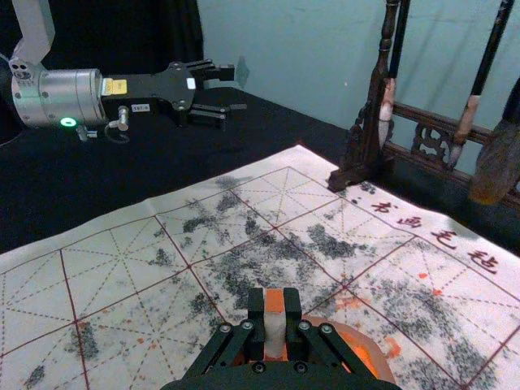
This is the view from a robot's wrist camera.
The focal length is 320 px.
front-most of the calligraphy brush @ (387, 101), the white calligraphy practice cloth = white calligraphy practice cloth
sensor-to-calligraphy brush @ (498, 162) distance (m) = 0.238
